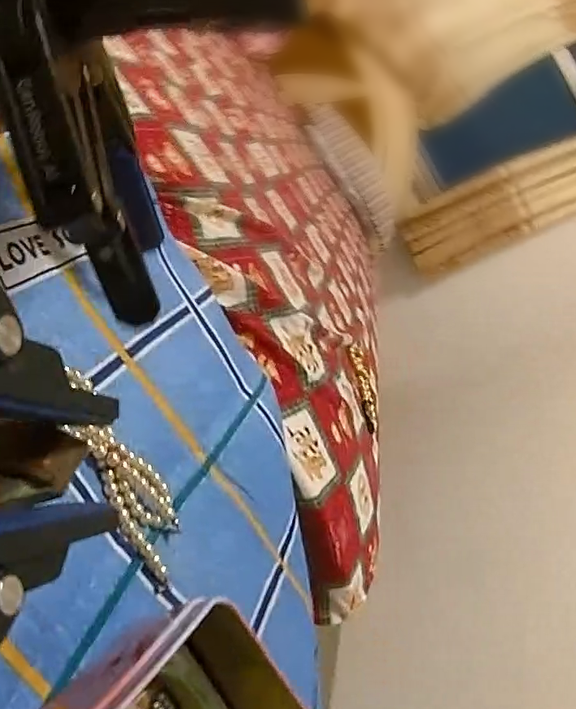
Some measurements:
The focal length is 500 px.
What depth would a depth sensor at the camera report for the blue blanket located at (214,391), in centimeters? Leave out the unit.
30.4
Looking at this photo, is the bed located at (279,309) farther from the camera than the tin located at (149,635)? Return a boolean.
True
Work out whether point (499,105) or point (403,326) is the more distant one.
point (403,326)
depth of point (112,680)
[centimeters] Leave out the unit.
12.5
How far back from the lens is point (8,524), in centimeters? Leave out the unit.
7.3
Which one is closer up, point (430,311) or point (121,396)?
point (121,396)
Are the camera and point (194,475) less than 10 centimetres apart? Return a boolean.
False
